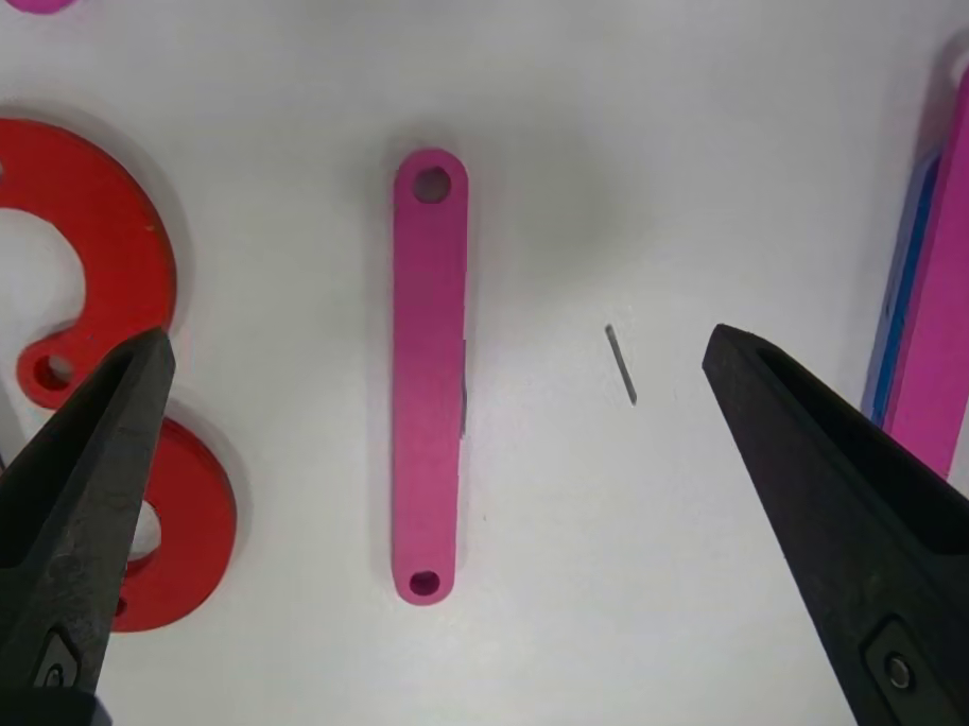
Which direction must the red arcs @ (92,265) be moved, horizontally, to be centred in the photograph?
Right.

Which side of the image would the red arcs @ (92,265) move toward on its way to the slanted pink strip @ (429,370), the left or the right?
Right.

Would you say the slanted pink strip @ (429,370) is narrower than 3.8 cm?
Yes.

